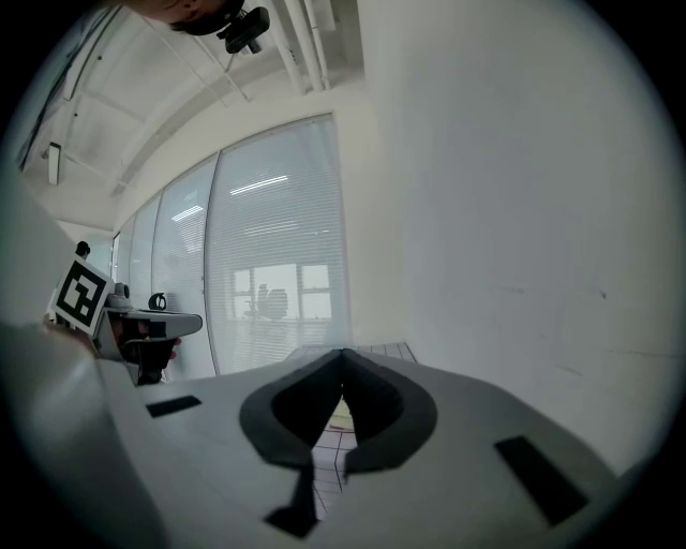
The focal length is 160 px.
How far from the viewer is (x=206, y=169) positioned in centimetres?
105.6

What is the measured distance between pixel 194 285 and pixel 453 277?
156.4 centimetres

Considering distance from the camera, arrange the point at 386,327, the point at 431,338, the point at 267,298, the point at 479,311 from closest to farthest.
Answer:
the point at 479,311, the point at 431,338, the point at 386,327, the point at 267,298

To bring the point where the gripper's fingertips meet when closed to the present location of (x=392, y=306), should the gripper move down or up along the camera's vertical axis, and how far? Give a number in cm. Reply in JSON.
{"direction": "down", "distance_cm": 11.5}

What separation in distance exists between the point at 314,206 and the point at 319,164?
294 mm

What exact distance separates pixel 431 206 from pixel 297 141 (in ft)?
3.568

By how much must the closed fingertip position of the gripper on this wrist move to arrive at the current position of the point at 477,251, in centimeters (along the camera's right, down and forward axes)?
(23.4, -8.9, 12.0)

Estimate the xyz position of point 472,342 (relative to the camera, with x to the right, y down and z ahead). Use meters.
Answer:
(0.241, 0.131, 0.241)

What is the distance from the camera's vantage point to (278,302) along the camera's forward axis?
903mm

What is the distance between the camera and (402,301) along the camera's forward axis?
778mm

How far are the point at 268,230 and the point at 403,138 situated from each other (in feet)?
2.779

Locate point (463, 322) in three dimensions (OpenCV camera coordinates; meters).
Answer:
(0.243, 0.100, 0.275)

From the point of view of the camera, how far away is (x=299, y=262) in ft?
2.923

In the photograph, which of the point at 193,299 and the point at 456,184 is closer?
the point at 456,184

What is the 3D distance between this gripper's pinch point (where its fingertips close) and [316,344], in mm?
846

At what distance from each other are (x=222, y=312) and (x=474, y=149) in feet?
4.567

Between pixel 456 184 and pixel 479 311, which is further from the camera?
pixel 456 184

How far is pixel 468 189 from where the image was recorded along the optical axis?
0.220 m

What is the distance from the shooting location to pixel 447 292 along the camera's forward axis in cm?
34.4

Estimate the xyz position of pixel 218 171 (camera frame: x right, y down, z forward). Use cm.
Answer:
(-105.6, -86.1, 103.2)

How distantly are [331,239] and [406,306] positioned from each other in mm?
517

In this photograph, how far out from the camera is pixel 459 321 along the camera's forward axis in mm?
292

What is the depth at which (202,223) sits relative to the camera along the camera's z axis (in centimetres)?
101.6

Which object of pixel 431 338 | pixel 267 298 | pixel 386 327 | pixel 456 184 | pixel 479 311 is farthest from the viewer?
pixel 267 298

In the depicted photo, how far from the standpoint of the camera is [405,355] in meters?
0.644

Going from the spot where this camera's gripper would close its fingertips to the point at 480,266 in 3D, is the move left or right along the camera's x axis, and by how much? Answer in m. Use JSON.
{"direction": "right", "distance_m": 0.235}

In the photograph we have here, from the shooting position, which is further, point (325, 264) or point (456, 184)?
point (325, 264)
